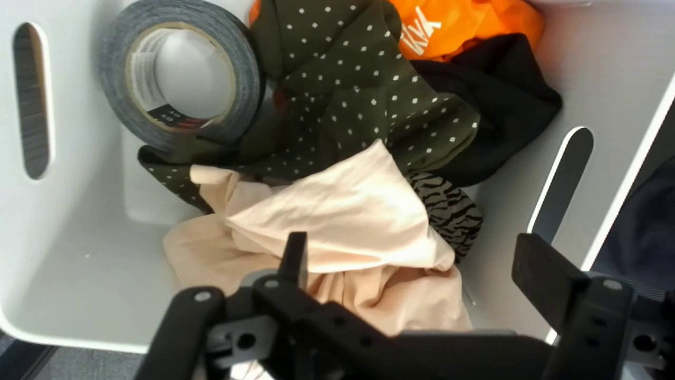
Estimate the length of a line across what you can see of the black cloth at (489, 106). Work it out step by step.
Physical size ~ 9.7 cm
Opposite edges: (471, 47), (506, 161)
Size in the image = sqrt((506 - 471)**2 + (161 - 47)**2) = 119 px
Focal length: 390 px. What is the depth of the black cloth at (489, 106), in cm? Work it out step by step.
Depth = focal length * physical size / size in the image = 390 * 9.7 / 119 = 31.8 cm
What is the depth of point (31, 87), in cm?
26.6
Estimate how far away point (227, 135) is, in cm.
31.8
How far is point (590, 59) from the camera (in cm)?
26.7
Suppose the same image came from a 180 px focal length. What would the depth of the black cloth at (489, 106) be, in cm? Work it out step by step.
Depth = focal length * physical size / size in the image = 180 * 9.7 / 119 = 14.7 cm
